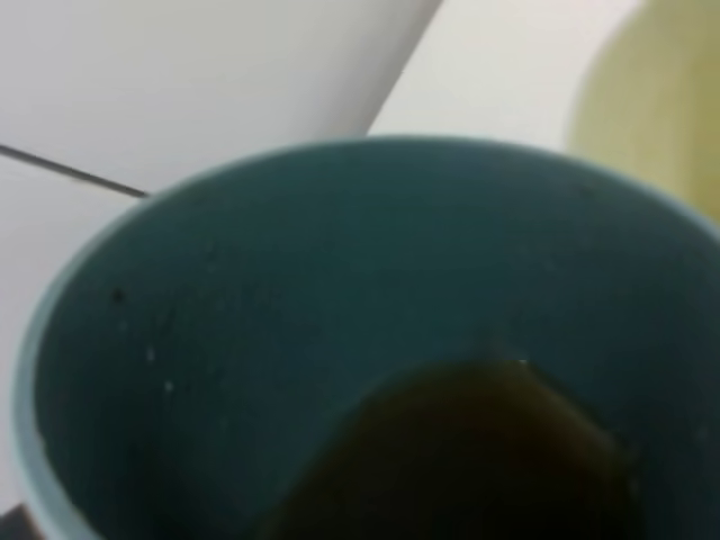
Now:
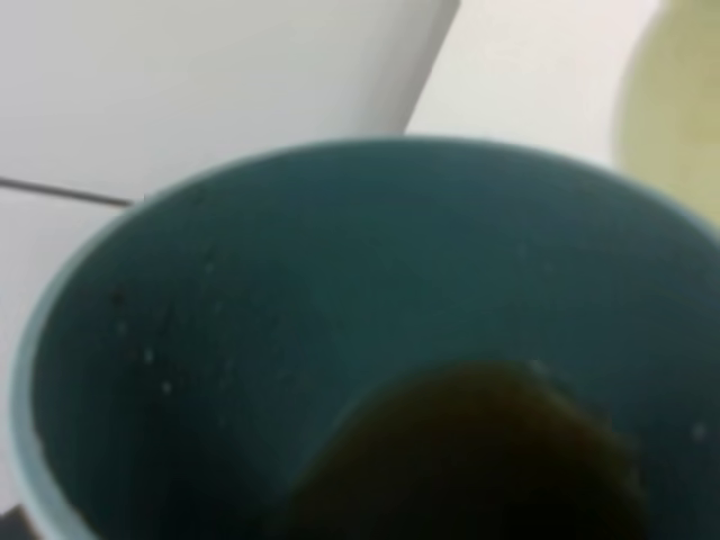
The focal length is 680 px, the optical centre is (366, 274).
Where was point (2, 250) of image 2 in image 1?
out of view
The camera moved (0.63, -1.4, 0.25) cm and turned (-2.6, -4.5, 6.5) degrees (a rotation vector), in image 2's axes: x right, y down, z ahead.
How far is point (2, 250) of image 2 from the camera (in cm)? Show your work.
Match in image 1: out of view, so can't triangulate
Depth ≈ 27.8 cm
